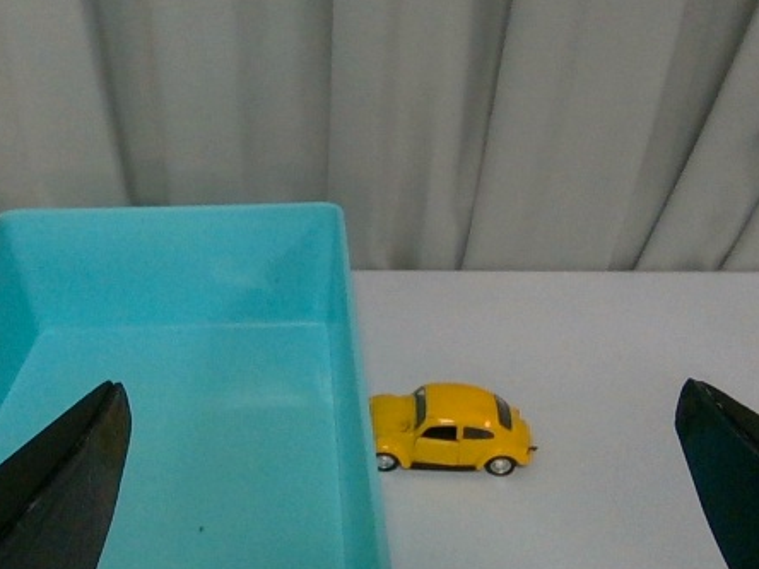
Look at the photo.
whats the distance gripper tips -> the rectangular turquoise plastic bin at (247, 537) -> about 29.8 cm
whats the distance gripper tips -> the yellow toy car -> about 30.6 cm
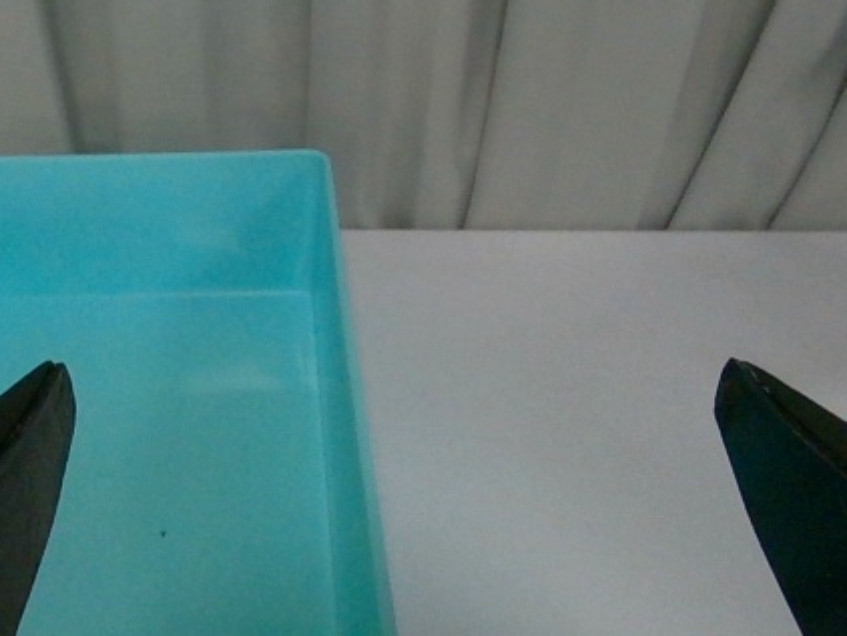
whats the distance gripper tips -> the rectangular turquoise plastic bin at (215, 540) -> about 29.7 cm
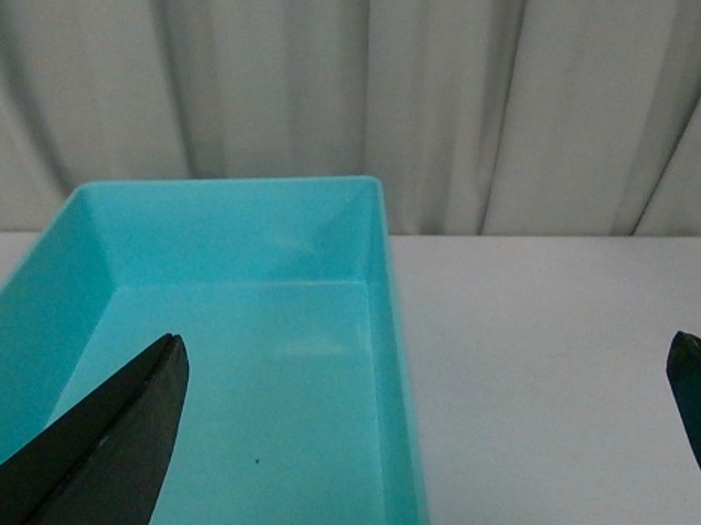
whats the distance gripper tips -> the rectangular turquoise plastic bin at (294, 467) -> about 29.7 cm
